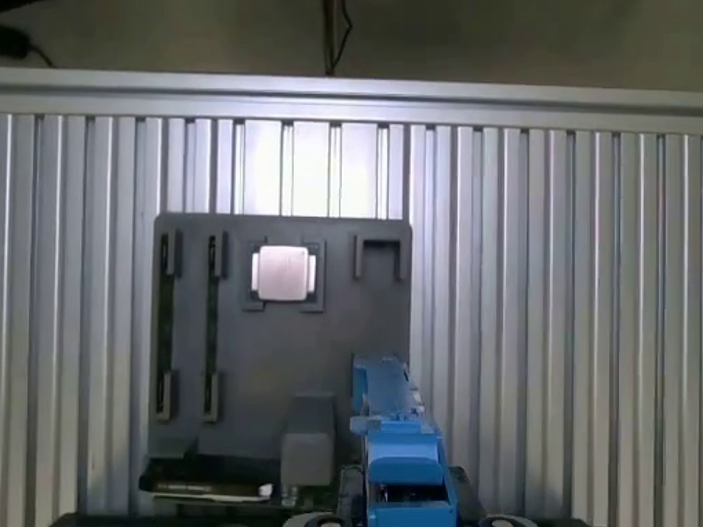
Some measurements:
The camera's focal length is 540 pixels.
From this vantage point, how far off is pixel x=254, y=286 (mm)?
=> 424 millimetres
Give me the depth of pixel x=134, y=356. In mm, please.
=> 438 millimetres
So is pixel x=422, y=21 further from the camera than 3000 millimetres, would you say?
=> no
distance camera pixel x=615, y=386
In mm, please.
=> 456 millimetres
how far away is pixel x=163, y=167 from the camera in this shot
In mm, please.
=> 444 millimetres
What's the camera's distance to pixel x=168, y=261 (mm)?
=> 410 millimetres
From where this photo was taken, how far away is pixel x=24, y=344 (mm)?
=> 433 millimetres
